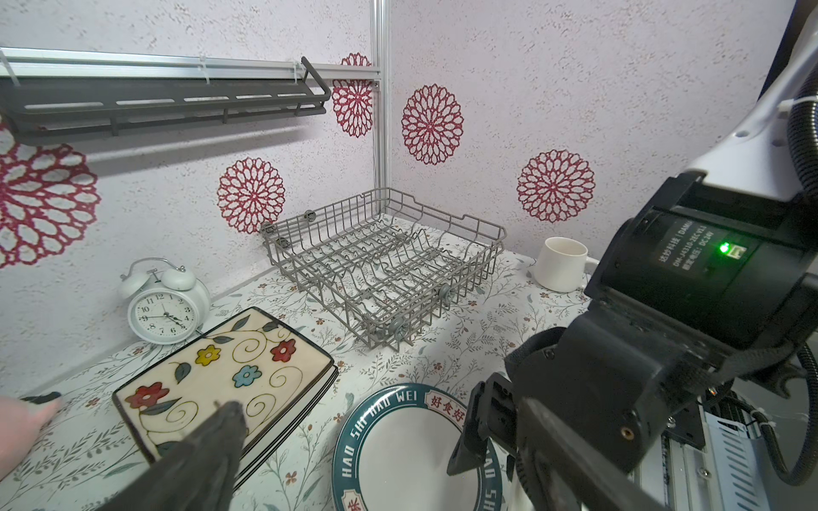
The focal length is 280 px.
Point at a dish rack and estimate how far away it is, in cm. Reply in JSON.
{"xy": [379, 254], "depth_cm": 77.4}
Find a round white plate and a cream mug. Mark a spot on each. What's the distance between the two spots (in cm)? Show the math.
Round white plate: at (401, 430), depth ≈ 36.9 cm
Cream mug: at (558, 270), depth ≈ 61.6 cm
Difference in the image plane ≈ 39.6 cm
Depth difference = 61.6 − 36.9 = 24.7 cm
Distance = √(difference in the image plane² + depth difference²) = √(39.6² + 24.7²) = 46.7 cm
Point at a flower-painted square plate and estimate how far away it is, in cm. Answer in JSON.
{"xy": [251, 363], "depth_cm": 42.6}
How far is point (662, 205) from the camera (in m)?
0.174
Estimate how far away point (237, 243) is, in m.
0.690
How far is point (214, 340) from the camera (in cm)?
45.5
